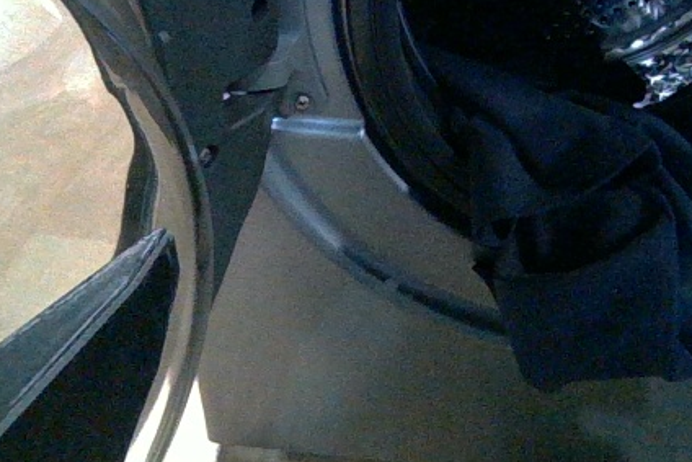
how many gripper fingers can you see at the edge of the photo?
just one
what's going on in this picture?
dark fabric is hanging out of the round opening of a front-loading washer or dryer with its door open, and a dark pointed gripper finger is in view at the lower left.
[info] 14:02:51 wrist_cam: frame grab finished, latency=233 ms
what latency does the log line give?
233 ms
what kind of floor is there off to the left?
it's a light tan or beige floor, brightly lit.
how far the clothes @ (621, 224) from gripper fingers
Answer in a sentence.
The straight-line distance between the gripper tips and the clothes @ (621, 224) is 11.6 inches.
